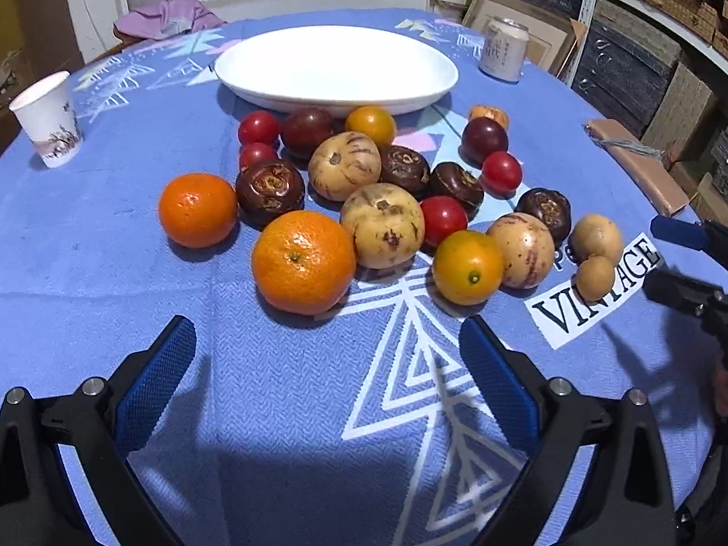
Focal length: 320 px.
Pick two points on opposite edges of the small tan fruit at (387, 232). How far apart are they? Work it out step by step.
Actual size ≈ 4.4 cm
Edge pixels: (367, 185), (401, 263)
Apparent size = √((401 − 367)² + (263 − 185)²) = 85 px
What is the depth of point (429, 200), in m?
0.175
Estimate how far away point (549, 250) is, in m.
0.142
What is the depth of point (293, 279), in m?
0.129
